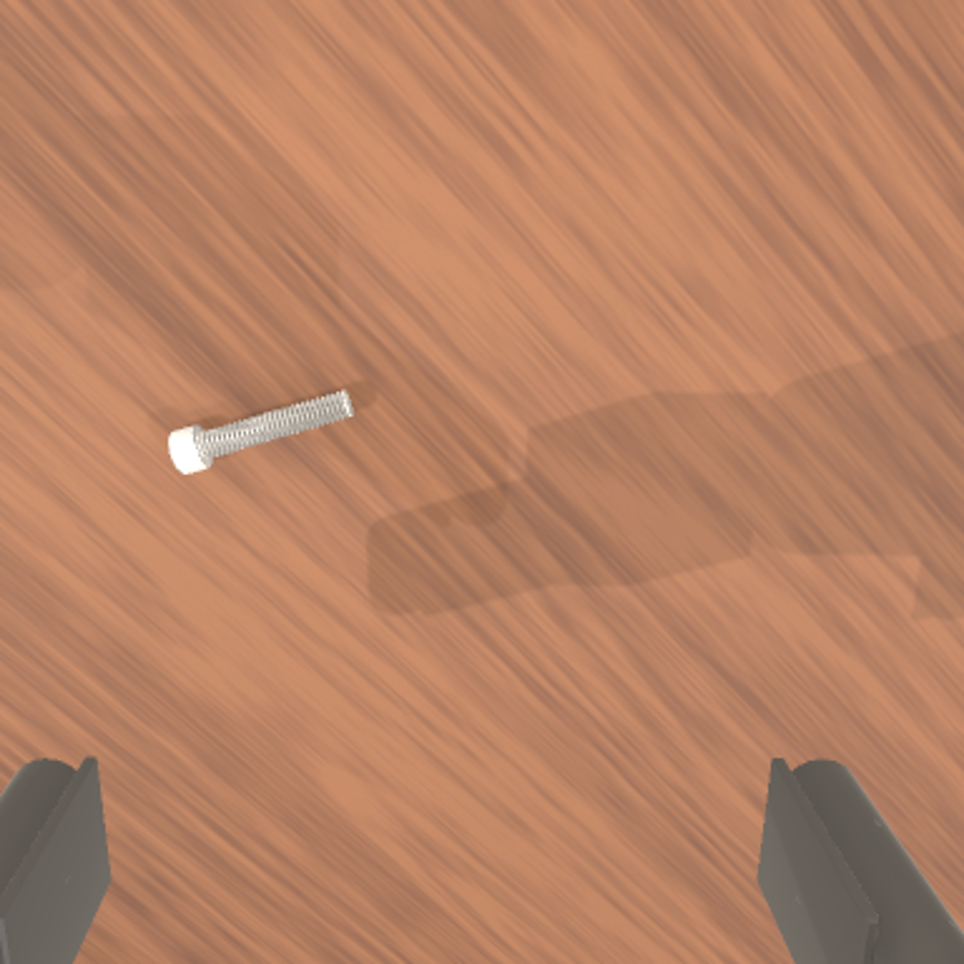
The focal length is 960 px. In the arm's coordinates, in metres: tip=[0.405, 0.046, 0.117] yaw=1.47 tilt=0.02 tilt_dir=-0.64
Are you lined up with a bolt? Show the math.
Bolt: at (254, 430)
Spot straight below the gripper: (438, 622)
Gap right in the picture ≈ -0.038 m
Gap up in the picture ≈ 0.046 m
Picture right, in the arm's axes = (cos(yaw), sin(yaw)) = (cos(1.47), sin(1.47)) = (0.101, 0.995)
Picture up, in the arm's axes = (-sin(yaw), cos(yaw)) = (-0.995, 0.101)
Move = gap right × picture right + gap up × picture up = -0.038 × (0.101, 0.995) + 0.046 × (-0.995, 0.101) = (-0.050, -0.033) m
New position = tip + move = (0.405, 0.046) + (-0.050, -0.033) = (0.355, 0.013) m
Length of the move = √((-0.050)² + (-0.033)²) = 0.060 m
Lined up (within 0.02 m)? 0.060 ≥ 0.02, so no
